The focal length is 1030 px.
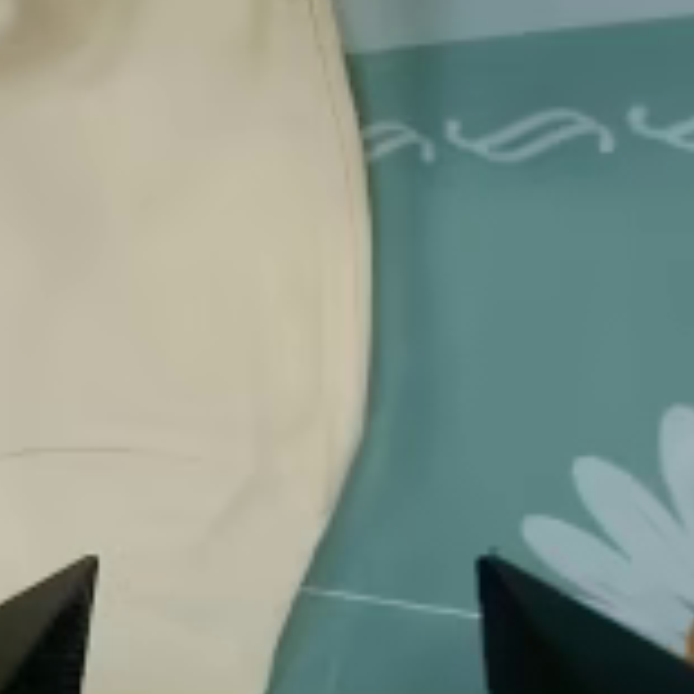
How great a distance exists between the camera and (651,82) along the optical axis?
194 millimetres

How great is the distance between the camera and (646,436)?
0.222m

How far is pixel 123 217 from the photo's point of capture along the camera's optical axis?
0.253 metres

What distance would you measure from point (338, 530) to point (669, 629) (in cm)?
8.3

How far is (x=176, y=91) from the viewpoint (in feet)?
0.763

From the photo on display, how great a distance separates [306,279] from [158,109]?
52 millimetres

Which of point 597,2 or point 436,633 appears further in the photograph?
point 436,633

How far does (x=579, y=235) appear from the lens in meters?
0.210

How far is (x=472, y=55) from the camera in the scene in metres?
0.204

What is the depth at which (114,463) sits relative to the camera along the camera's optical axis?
28.9 cm

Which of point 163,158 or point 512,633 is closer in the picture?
point 512,633

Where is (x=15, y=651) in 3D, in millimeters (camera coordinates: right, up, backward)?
(-49, -45, -147)

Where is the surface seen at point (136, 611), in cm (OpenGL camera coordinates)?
(-6.5, -8.2, -31.2)

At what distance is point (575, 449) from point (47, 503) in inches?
6.46

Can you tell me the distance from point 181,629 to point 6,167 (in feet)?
0.478

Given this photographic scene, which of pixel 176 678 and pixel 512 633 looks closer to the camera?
pixel 512 633

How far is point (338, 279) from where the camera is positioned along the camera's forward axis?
23.6 centimetres

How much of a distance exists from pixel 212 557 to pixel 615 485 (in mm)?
118

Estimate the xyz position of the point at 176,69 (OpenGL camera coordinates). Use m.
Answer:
(-0.038, 0.062, -0.230)

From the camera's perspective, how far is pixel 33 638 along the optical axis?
0.503 feet

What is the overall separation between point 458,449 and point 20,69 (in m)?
0.139
